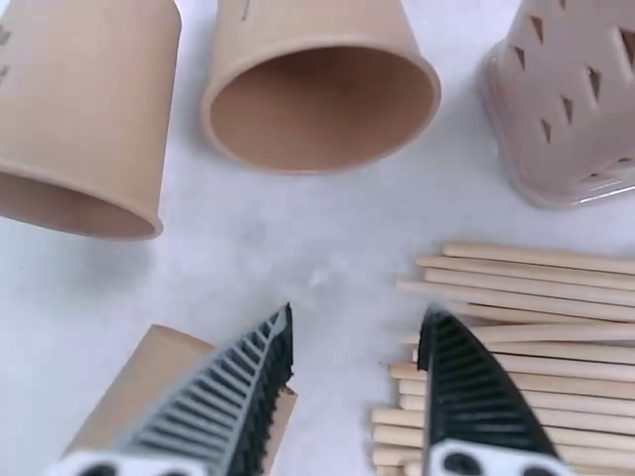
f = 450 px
How far off is point (464, 247) from whoever took this picture?
Answer: Its depth is about 15 centimetres.
How far off is point (115, 171) from whoever took this picture?
Answer: Its depth is about 12 centimetres.
How far off is point (121, 315) from whoever took this picture?
Answer: Its depth is about 17 centimetres.
How far off is point (336, 279) from whoever took this picture?
Answer: Its depth is about 16 centimetres.
How far off is point (537, 81) from whoever took this picture?
Answer: Its depth is about 14 centimetres.
